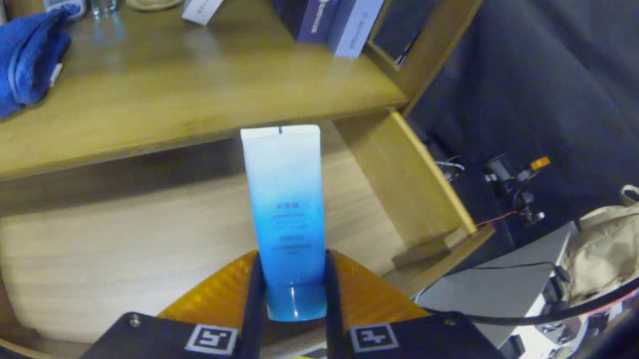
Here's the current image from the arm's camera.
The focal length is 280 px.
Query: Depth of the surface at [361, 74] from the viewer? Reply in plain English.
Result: From the lens, the surface at [361, 74] is about 28.3 centimeters away.
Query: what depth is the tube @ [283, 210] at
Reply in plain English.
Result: From where the picture was taken, the tube @ [283, 210] is about 13.2 centimeters away.
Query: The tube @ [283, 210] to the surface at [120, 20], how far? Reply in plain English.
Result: The distance of the tube @ [283, 210] from the surface at [120, 20] is about 36.3 centimeters.
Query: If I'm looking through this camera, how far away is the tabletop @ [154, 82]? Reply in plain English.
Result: The distance from the camera to the tabletop @ [154, 82] is 19.9 centimeters.
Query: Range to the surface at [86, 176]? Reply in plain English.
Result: In camera coordinates, the surface at [86, 176] has a depth of 23.9 centimeters.
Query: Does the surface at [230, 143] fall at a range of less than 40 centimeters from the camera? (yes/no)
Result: yes
